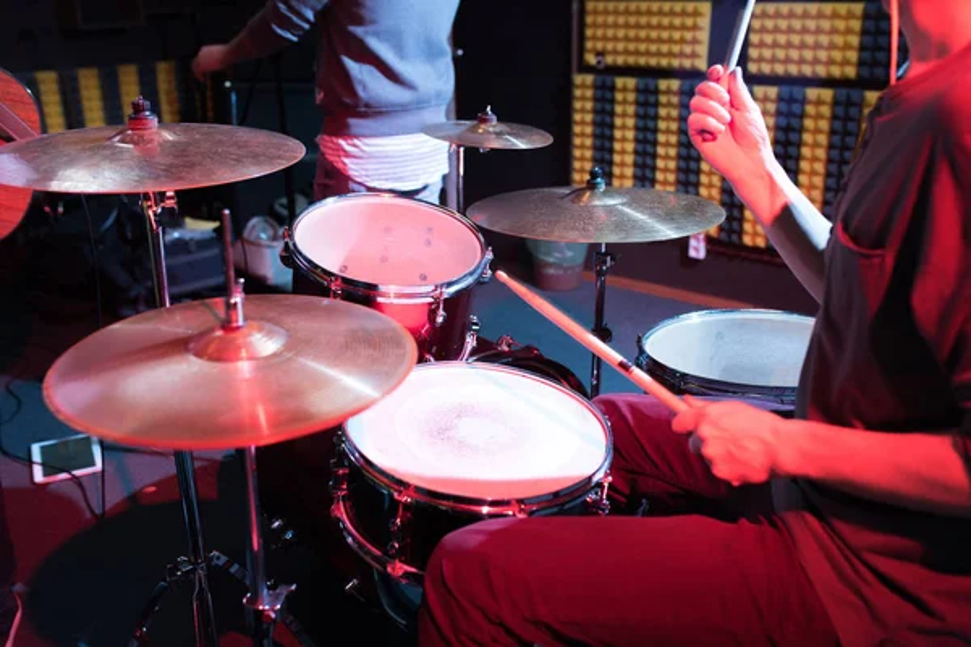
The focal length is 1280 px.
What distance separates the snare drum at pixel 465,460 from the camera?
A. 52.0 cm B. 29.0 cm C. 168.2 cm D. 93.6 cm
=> C. 168.2 cm
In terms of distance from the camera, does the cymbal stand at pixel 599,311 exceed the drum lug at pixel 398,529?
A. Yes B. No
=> A. Yes
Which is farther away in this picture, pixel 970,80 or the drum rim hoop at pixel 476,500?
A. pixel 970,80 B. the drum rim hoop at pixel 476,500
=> B. the drum rim hoop at pixel 476,500
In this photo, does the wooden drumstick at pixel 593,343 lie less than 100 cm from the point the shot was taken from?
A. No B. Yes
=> A. No
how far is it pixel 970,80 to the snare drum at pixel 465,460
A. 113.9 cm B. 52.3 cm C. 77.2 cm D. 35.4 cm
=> C. 77.2 cm
